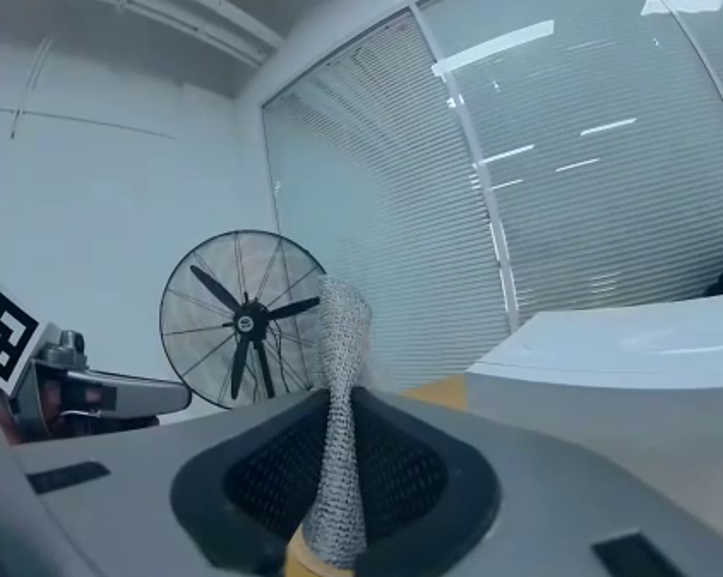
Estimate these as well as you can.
the surface at column 182, row 235 to the grey cloth at column 341, row 391 dist:
1391mm
the surface at column 502, row 105/the surface at column 300, row 206 farther from lens:
The surface at column 300, row 206
the grey cloth at column 341, row 391 vs the surface at column 182, row 235 closest:
The grey cloth at column 341, row 391
Distance (the surface at column 300, row 206, the surface at column 355, row 334):
1301mm
the surface at column 497, row 269 camera distance:
886mm
deeper of the surface at column 482, row 117 and the surface at column 355, row 334:
The surface at column 482, row 117
